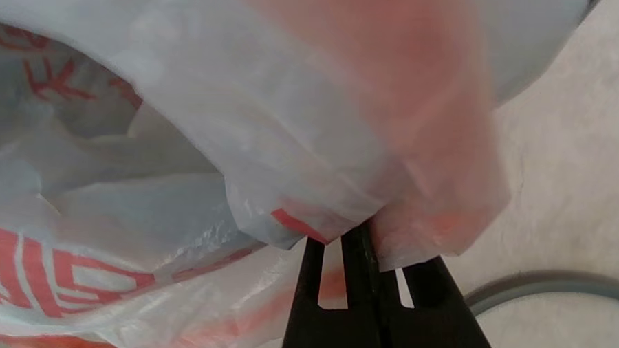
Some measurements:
<question>How far away from the viewer does point (x=572, y=201) sit?</question>
<answer>Roughly 33.6 cm.</answer>
<question>How far away from the viewer does point (x=551, y=328) sit?</question>
<answer>Roughly 34.7 cm.</answer>
<question>How far away from the viewer does point (x=516, y=294) sit?</question>
<answer>Roughly 34.9 cm.</answer>
<question>How far away from the viewer does point (x=508, y=316) sit?</question>
<answer>Roughly 35.2 cm.</answer>
<question>How far away from the viewer does point (x=572, y=106) sit?</question>
<answer>Roughly 33.0 cm.</answer>
<question>How far away from the viewer does point (x=616, y=131) sit?</question>
<answer>Roughly 32.6 cm.</answer>
<question>So how far away from us is point (x=585, y=297) in this picture?</question>
<answer>Roughly 34.0 cm.</answer>
<question>how far apart point (x=616, y=131) and point (x=516, y=294)</question>
<answer>Roughly 14.7 cm.</answer>
